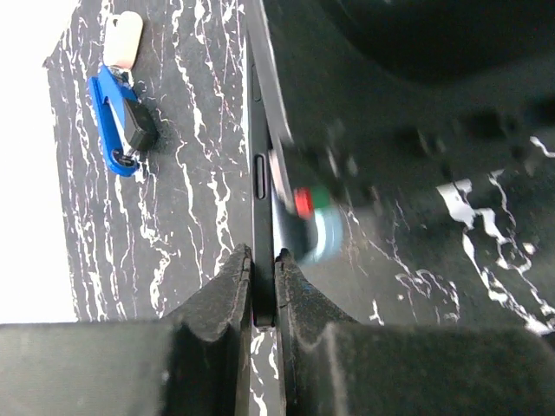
What margin of depth does the point at (163, 31) have over the point at (365, 133)?
a) 0.718 m
b) 0.344 m
Answer: b
Which of the point at (493, 203) and the point at (212, 241) is the camera farther from?
a) the point at (212, 241)
b) the point at (493, 203)
Answer: a
If you measured from the camera, would the point at (43, 264) or the point at (186, 48) be closer?
a) the point at (186, 48)
b) the point at (43, 264)
Answer: a
how about the point at (203, 190), is it farther than 0.8 m from the camera
a) No
b) Yes
Answer: a
Please estimate how far the point at (43, 264) lies from the point at (203, 190).
a) 0.192 m
b) 0.092 m
c) 0.402 m
Answer: c
Tell me the distance between the point at (163, 31) and the point at (493, 203).
a) 0.378 m
b) 0.243 m
Answer: a
